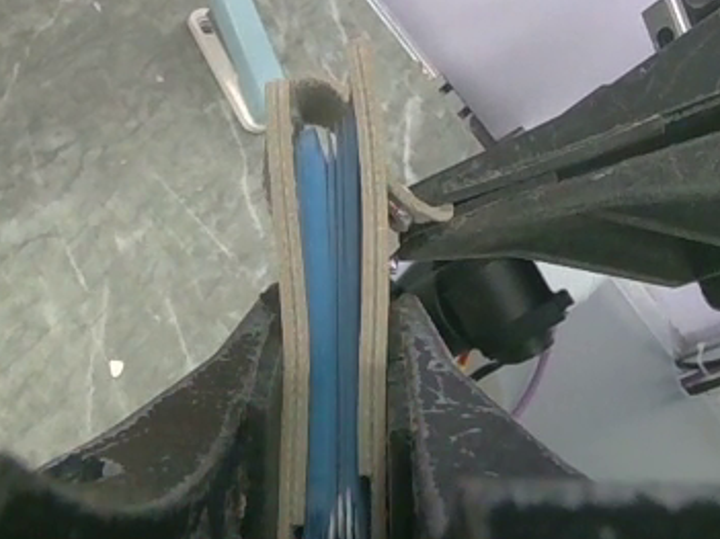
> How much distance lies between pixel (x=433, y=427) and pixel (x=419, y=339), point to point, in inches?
About 1 in
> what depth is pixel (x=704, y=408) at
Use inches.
About 35 in
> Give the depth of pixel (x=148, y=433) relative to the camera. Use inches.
About 3 in
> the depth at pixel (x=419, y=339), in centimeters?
About 12 cm
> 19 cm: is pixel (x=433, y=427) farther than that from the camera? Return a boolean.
False
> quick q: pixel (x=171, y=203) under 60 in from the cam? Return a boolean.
True
